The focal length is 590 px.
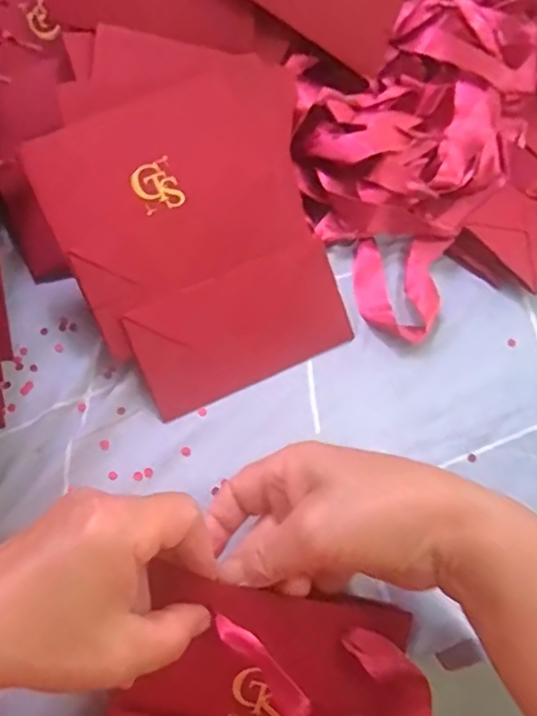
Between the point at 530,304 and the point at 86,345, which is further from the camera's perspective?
the point at 530,304

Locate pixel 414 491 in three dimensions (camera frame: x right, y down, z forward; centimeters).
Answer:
(5.9, 5.5, 24.0)

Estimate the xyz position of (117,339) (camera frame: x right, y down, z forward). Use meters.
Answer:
(-0.091, -0.010, 0.351)

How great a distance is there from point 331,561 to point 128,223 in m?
0.234

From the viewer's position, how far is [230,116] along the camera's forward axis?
39.8cm

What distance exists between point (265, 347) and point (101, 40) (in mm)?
231

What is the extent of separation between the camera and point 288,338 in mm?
388

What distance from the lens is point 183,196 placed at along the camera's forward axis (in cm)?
37.6

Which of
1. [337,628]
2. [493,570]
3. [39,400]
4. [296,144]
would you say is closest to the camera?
[493,570]

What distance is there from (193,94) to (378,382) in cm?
22.1

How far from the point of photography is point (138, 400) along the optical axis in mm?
357

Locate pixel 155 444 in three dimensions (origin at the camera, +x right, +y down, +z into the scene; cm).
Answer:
(-6.9, 5.3, 34.9)

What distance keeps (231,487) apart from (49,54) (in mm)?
328

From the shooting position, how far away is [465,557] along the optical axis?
23.3 cm

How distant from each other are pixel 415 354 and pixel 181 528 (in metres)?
0.225

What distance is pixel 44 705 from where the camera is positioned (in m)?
0.270

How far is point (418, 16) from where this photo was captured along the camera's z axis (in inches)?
19.03

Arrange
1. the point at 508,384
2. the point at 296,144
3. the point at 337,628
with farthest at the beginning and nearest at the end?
1. the point at 296,144
2. the point at 508,384
3. the point at 337,628

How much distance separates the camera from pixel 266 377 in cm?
38.1

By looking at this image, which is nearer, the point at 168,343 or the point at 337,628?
the point at 337,628

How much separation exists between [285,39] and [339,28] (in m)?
0.041

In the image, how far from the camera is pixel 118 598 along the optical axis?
206mm

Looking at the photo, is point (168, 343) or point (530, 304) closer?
point (168, 343)
